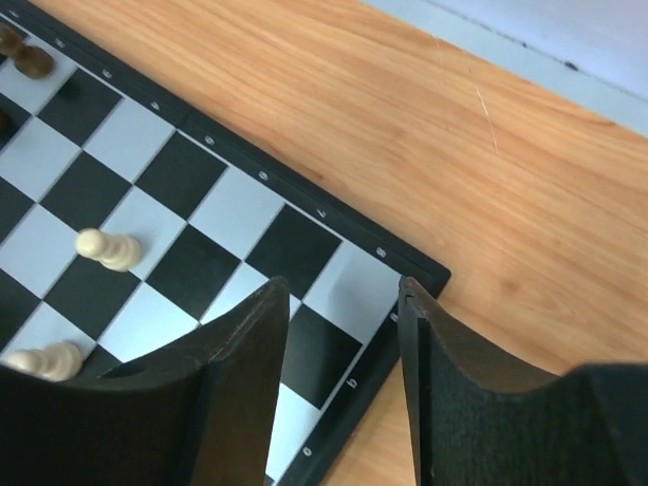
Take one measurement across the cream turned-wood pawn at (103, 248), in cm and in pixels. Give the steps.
True size ≈ 2.7 cm
Edge pixels: (76, 244), (141, 256)
Size in the image = √((141 - 76)² + (256 - 244)²) = 66 px
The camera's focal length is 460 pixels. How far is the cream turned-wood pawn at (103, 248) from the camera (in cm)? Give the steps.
Depth = focal length · true size / size in the image = 460 · 2.7 / 66 = 18.8 cm
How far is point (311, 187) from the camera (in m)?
0.205
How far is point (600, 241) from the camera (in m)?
0.208
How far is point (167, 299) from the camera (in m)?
0.196
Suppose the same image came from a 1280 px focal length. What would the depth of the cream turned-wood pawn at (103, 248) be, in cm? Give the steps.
Depth = focal length · true size / size in the image = 1280 · 2.7 / 66 = 52.4 cm
